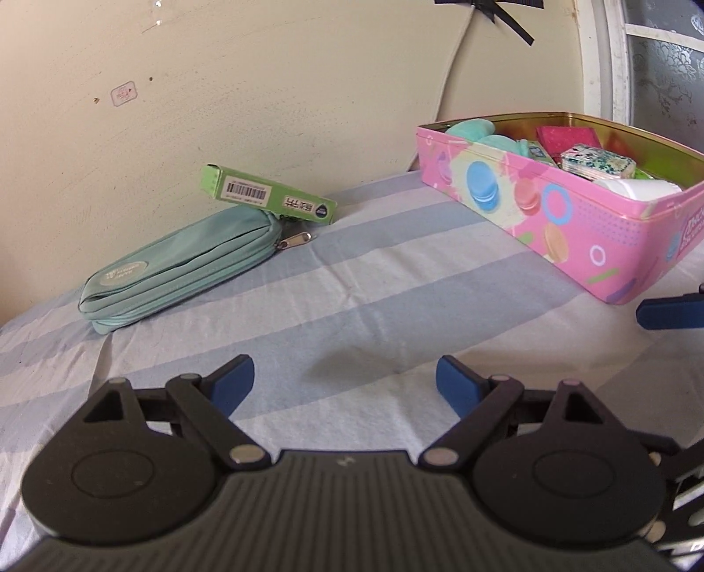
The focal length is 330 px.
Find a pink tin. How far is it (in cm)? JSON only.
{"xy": [617, 245], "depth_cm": 14.2}
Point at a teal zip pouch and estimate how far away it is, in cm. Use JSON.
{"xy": [223, 245], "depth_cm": 28.6}
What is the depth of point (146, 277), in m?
0.268
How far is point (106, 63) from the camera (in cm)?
25.1
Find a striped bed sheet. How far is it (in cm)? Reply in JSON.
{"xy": [346, 322], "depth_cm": 20.7}
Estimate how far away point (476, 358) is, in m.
0.162
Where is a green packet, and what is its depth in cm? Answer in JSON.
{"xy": [231, 185], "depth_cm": 27.0}
